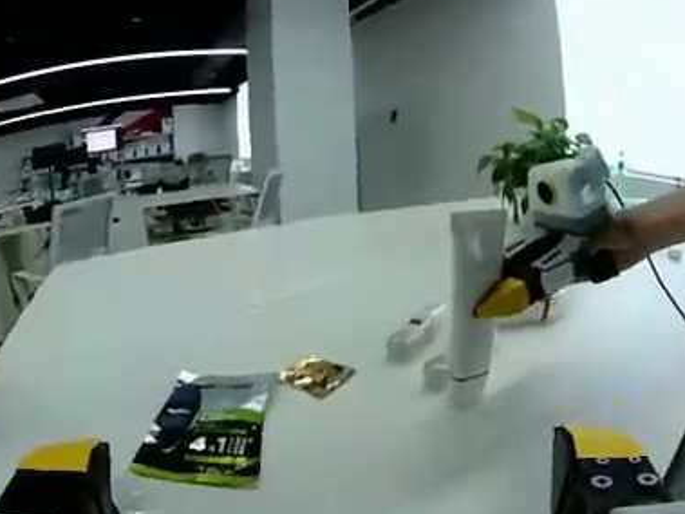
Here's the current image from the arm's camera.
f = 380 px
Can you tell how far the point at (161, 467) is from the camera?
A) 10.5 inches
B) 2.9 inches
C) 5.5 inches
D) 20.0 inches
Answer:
A) 10.5 inches
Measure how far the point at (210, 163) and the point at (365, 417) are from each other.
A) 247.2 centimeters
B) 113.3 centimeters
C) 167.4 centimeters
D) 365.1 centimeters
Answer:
D) 365.1 centimeters
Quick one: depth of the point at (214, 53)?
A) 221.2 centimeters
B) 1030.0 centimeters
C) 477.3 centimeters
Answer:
C) 477.3 centimeters
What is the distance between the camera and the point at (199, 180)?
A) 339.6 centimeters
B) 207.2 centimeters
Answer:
A) 339.6 centimeters
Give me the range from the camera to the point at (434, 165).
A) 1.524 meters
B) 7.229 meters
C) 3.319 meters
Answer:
C) 3.319 meters
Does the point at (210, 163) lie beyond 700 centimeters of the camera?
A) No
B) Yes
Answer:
A) No
